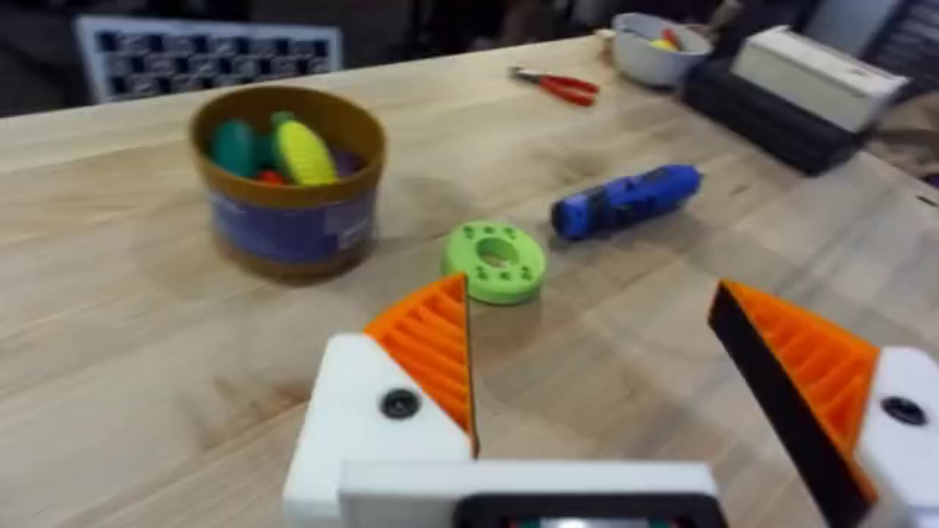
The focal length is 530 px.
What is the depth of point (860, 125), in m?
0.706
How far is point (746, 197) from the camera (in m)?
0.654
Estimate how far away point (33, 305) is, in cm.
35.9
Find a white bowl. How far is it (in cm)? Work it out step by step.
Pixel: (650, 65)
Opposite edges: (615, 38), (692, 64)
Size in pixels = √((692 - 615)² + (64 - 38)²) = 81 px
Real size ≈ 12.2 cm
Depth = focal length · real size / size in pixels = 530 · 12.2 / 81 = 79.8 cm
